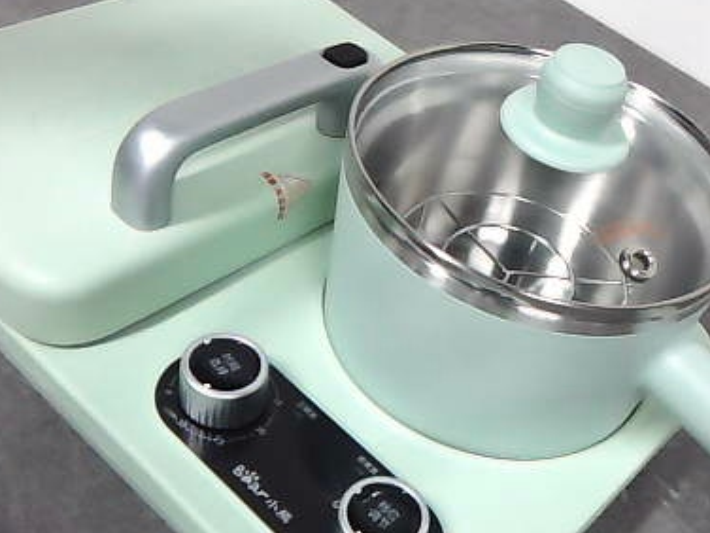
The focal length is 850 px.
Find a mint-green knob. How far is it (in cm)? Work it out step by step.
Position in the image: (563, 118)
Edges: (564, 46), (564, 171)
Size in the image = 171 - 46 = 125 px
Physical size: about 4.4 cm
Distance = focal length * physical size / size in the image = 850 * 4.4 / 125 = 29.9 cm
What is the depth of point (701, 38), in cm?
69.5
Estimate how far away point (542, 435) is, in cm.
33.6
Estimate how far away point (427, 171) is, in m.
0.369
